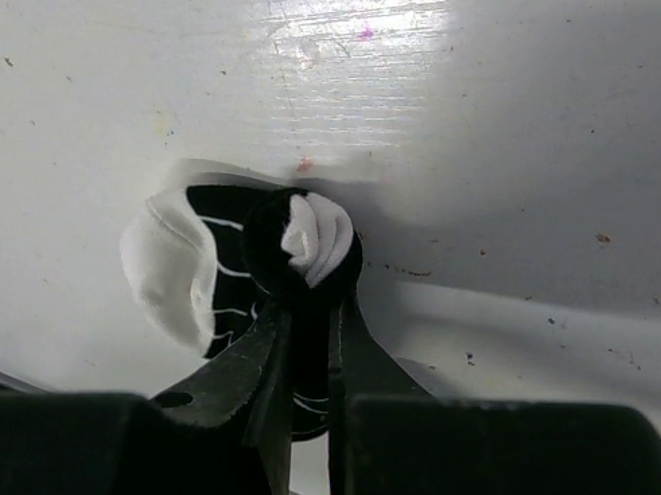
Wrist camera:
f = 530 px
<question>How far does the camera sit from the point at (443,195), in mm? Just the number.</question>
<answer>126</answer>
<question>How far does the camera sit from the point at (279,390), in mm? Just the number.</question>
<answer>79</answer>
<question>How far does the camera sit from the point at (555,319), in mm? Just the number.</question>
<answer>137</answer>
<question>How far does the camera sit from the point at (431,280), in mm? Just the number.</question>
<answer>148</answer>
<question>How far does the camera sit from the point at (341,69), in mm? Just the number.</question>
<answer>114</answer>
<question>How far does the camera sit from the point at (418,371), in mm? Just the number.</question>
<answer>181</answer>
